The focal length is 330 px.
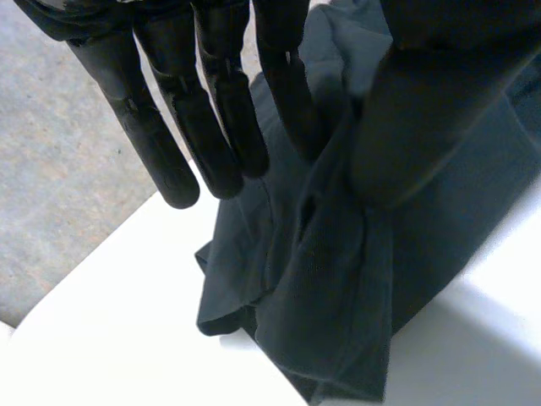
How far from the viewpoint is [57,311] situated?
1.594 feet

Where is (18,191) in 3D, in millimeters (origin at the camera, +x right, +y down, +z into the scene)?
(-428, -24, 556)

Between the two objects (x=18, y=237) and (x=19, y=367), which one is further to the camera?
(x=18, y=237)

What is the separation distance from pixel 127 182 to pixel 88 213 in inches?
3.53

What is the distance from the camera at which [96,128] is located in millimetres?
581

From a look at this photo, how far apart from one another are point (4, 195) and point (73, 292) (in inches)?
8.25

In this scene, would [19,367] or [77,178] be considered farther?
[77,178]

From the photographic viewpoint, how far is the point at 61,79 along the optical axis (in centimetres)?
54.2

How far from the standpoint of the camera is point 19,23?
1.655ft

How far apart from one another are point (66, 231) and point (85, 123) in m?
0.199

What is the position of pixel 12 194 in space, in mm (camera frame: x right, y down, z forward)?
(-436, -18, 554)

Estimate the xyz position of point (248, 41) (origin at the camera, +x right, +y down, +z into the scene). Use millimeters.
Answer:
(-46, -323, 650)

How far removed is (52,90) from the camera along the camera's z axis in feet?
1.776

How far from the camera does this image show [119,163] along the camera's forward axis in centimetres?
61.1

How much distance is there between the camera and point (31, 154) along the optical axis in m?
0.551

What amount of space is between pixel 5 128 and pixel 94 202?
0.175m

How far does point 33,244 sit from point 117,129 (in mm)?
253

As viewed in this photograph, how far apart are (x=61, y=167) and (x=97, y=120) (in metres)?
0.102

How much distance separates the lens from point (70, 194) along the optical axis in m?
0.589

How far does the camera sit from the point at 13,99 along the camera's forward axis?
0.524 m

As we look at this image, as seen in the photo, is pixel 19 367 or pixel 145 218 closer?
pixel 19 367
